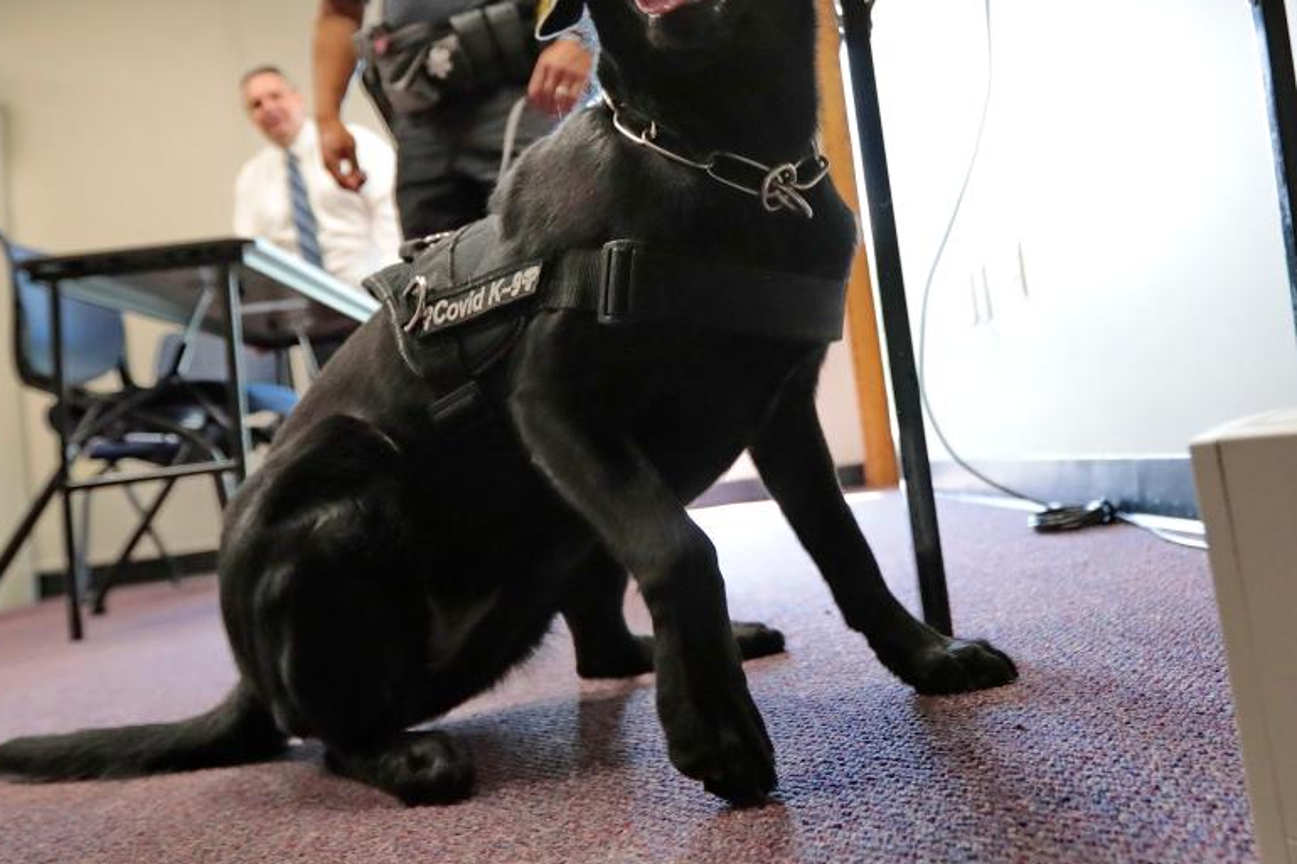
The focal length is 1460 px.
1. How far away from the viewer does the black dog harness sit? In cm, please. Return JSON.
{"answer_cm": 91.0}
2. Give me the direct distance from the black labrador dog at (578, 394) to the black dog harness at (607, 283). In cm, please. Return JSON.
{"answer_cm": 7.5}
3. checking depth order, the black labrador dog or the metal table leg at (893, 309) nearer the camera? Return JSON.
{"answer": "black labrador dog"}
